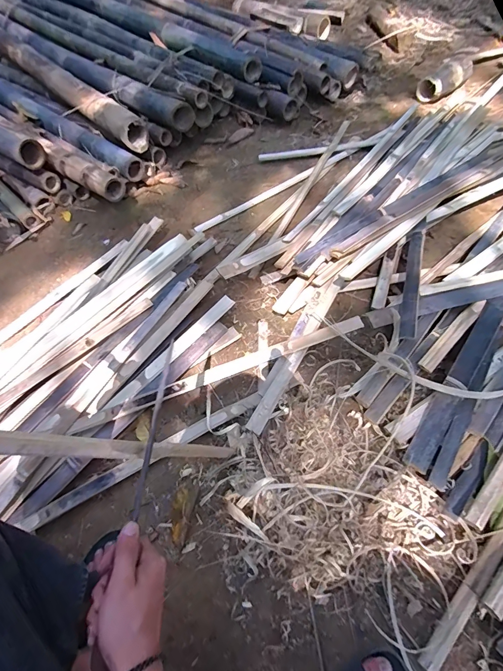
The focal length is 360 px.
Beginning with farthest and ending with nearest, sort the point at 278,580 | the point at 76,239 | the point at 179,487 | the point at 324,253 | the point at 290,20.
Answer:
the point at 290,20, the point at 76,239, the point at 324,253, the point at 179,487, the point at 278,580

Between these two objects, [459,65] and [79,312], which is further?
[459,65]

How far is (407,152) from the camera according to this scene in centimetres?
111.4

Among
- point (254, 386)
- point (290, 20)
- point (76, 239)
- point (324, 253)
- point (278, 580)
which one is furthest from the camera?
point (290, 20)

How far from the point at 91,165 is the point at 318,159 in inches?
28.60

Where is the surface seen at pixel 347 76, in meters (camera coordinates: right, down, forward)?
(0.374, -1.007, 1.407)

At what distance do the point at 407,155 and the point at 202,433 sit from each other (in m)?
1.011

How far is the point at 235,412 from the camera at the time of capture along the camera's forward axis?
722mm

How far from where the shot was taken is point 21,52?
5.014ft

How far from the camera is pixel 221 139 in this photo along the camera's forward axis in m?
1.352

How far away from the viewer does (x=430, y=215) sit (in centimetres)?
95.1

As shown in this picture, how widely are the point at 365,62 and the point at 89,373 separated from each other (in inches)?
59.87

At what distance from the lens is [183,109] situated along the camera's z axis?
46.31 inches

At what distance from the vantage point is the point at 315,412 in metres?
0.683

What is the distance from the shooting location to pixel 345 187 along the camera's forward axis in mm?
1039

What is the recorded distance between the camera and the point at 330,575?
21.47 inches

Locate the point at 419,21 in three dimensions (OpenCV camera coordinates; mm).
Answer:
(826, -1544, 1779)

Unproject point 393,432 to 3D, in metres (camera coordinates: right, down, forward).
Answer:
(0.251, 0.172, 0.639)

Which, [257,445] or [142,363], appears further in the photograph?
[142,363]

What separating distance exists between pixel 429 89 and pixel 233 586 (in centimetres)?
171.0

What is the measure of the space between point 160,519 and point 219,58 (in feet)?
5.135

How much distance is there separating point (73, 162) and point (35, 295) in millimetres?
471

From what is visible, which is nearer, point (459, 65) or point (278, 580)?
point (278, 580)
